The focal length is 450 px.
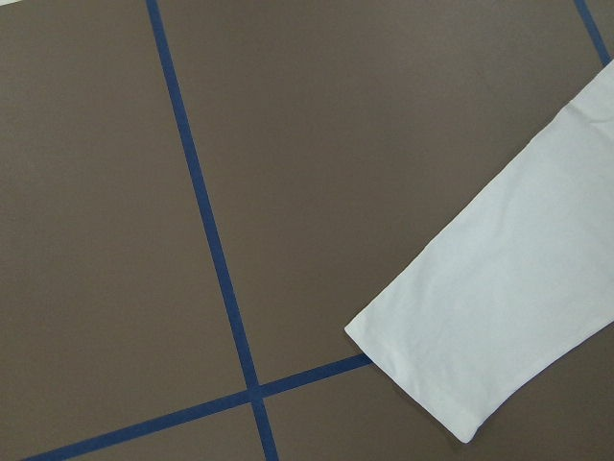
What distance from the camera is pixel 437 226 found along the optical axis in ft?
1.273

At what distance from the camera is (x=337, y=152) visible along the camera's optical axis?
396 millimetres

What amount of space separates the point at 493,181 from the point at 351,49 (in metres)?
0.177

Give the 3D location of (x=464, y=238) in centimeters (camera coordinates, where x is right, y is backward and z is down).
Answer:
(13.6, -38.6, 0.5)

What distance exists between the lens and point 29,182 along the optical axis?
383mm

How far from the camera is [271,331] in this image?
0.368m

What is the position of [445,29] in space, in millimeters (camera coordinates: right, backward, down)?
(130, -420, -192)

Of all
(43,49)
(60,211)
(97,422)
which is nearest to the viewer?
(97,422)

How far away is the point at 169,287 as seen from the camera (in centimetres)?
37.2

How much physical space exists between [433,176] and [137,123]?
266 millimetres

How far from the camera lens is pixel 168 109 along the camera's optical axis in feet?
1.305

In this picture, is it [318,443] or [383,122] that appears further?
[383,122]

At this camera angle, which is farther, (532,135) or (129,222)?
(532,135)

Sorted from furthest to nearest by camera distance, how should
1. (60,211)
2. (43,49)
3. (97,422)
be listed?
(43,49)
(60,211)
(97,422)

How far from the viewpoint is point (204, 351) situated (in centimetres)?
36.4

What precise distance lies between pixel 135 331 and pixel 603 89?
1.546 ft

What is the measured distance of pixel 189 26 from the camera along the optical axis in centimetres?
41.2

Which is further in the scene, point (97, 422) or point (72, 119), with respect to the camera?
point (72, 119)

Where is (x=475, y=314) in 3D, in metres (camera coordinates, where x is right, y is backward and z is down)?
(0.141, -0.375, 0.068)

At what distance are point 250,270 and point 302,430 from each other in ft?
0.444

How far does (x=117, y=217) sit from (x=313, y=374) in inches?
8.29

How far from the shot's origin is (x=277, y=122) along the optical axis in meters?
0.399

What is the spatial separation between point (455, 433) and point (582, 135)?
0.287 m
